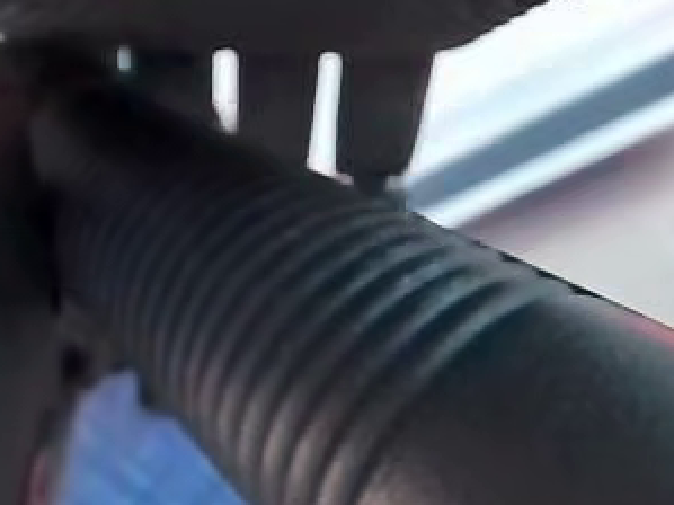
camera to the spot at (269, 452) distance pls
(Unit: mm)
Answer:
61mm.
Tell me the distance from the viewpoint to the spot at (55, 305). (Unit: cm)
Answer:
8.2cm.
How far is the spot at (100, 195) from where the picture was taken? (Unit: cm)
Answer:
7.9cm.
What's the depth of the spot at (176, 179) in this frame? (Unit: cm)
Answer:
7.6cm.
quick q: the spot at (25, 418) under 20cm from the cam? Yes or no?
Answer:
Yes.
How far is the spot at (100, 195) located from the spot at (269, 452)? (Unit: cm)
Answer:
3.8cm.
